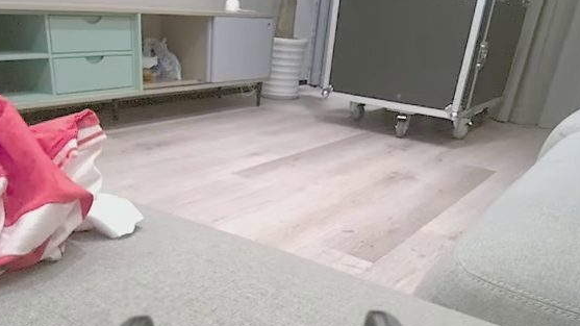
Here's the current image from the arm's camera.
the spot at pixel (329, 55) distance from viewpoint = 2.90 meters.
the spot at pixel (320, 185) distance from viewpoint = 1.90 meters.
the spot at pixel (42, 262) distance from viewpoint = 0.38 meters.
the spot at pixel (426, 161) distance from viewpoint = 2.35 meters.
